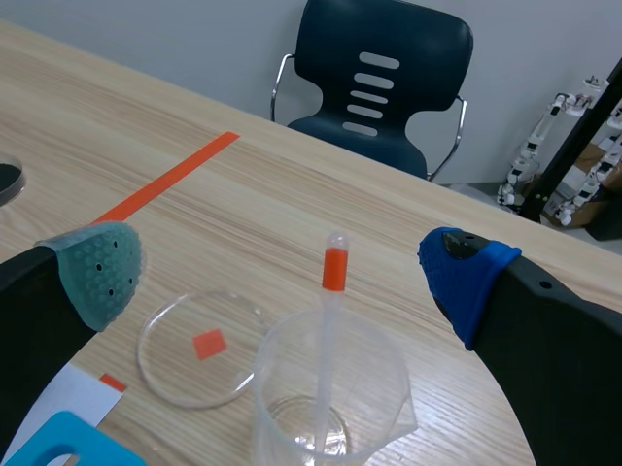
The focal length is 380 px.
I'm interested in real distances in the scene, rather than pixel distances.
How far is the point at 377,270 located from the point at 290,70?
0.939 m

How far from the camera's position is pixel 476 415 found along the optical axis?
28.1 cm

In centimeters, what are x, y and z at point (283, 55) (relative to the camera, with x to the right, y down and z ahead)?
(-10.1, -52.1, 112.3)

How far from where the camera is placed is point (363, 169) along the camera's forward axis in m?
0.498

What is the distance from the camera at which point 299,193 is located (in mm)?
436

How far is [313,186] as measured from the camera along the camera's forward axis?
45.0 cm

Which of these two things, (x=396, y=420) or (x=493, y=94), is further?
(x=493, y=94)

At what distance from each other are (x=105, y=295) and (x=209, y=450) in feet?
0.593

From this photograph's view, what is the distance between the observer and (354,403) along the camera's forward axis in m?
0.266

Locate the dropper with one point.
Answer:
[331,321]

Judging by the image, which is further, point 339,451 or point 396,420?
point 339,451

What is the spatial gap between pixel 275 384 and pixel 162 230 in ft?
0.600

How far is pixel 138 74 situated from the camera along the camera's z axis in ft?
1.905

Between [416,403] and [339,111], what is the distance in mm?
1030

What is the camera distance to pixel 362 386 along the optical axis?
250 mm

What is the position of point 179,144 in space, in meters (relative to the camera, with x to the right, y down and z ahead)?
(-0.168, -0.106, 0.463)

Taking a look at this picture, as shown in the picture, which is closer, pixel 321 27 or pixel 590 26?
pixel 321 27

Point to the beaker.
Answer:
(336,388)

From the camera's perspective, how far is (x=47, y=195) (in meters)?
0.362
